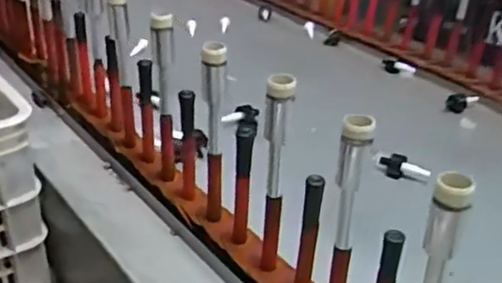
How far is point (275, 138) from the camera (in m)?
0.608
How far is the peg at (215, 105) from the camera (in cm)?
69.0
